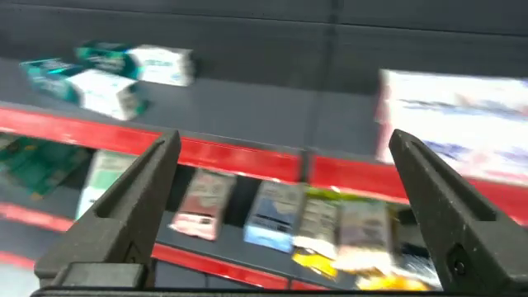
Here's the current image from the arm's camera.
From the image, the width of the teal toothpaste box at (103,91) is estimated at 5.8 cm.
